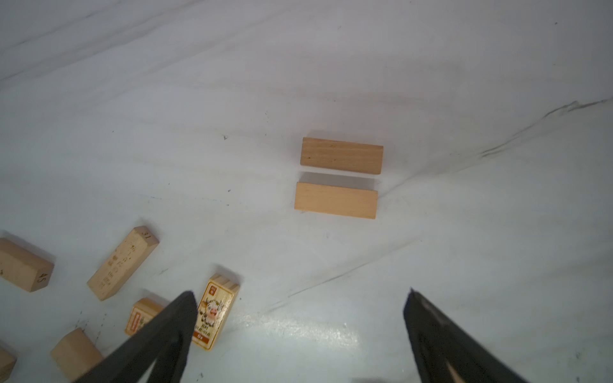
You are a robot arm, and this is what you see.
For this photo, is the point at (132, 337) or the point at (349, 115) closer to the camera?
the point at (132, 337)

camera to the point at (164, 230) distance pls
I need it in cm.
about 23.0 cm

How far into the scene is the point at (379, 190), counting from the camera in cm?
about 20.8 cm

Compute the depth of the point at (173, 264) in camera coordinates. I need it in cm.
about 22.7 cm

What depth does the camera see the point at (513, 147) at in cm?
about 19.9 cm

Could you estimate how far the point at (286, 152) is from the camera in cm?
about 21.9 cm

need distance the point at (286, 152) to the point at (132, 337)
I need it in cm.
about 17.3 cm

